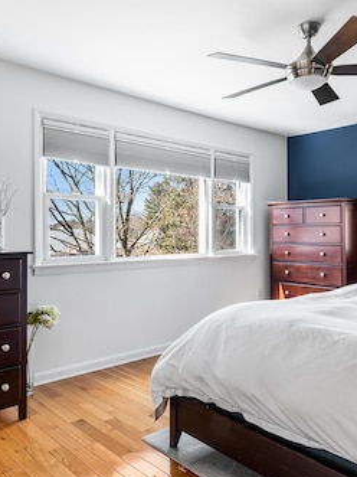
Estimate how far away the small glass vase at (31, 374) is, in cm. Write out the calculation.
Edges: (30, 357), (30, 396)
Real size ≈ 28.8 cm
Size in pixels = 396 - 357 = 39 px
Focal length ≈ 430 px
Distance from the camera = focal length · real size / size in pixels = 430 · 28.8 / 39 = 317.5 cm
